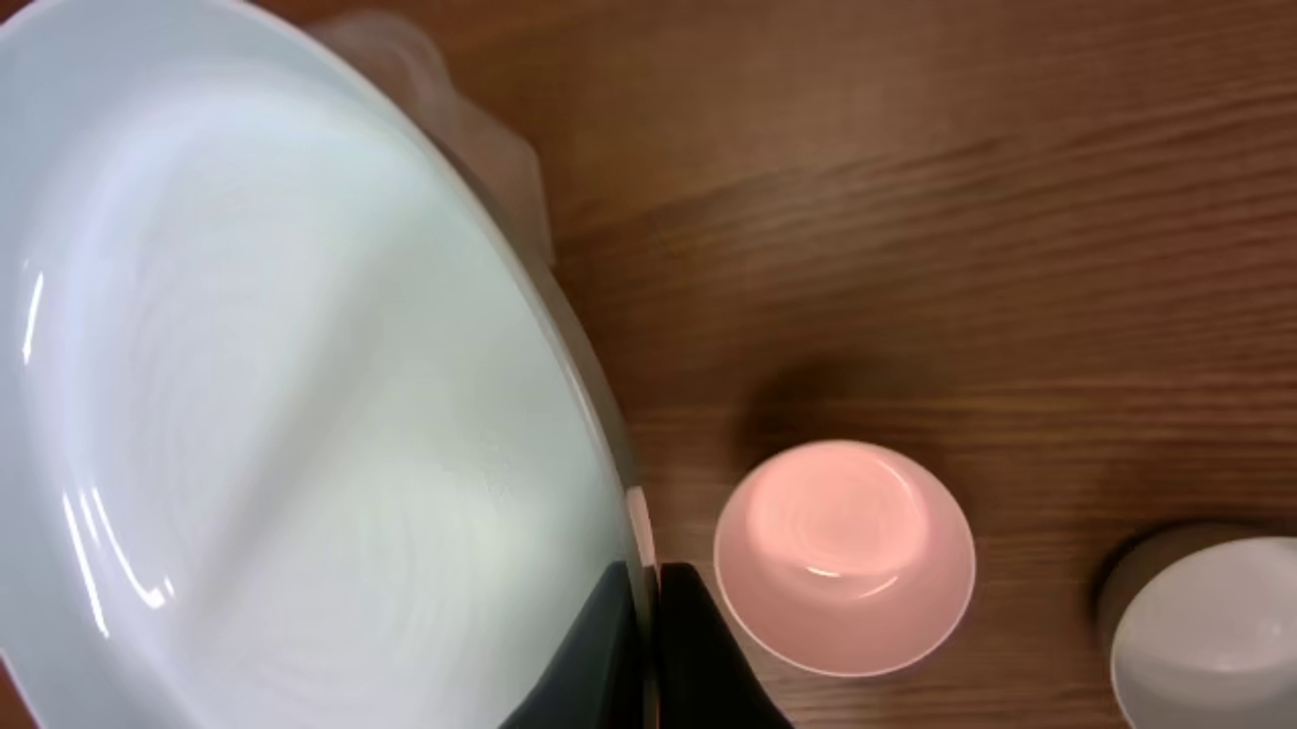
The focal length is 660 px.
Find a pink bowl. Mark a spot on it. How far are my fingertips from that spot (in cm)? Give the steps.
Where the fingertips would meet: at (641, 603), depth: about 9.5 cm
Pink bowl: at (844, 555), depth: about 35.9 cm
Ahead = object depth - fingertip depth = 35.9 - 9.5 = 26.4 cm
Right of the fingertips: about 11.0 cm
Down from the fingertips: about 7.2 cm
Total distance = sqrt(ahead^2 + right^2 + down^2) = sqrt(26.4^2 + 11.0^2 + 7.2^2) = 29.5 cm
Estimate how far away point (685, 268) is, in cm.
35.8
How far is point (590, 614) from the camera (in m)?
0.076
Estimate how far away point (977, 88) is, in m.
0.312
